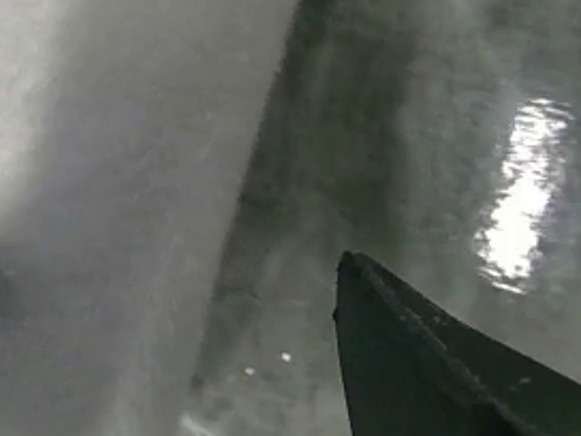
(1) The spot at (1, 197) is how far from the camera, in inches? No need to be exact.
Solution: 6in
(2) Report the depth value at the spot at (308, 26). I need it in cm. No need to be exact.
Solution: 20cm
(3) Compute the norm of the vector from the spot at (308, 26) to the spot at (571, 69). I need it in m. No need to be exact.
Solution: 0.06m
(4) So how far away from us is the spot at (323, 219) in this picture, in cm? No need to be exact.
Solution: 21cm
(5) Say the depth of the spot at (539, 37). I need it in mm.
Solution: 196mm
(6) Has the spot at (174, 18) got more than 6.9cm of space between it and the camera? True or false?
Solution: True
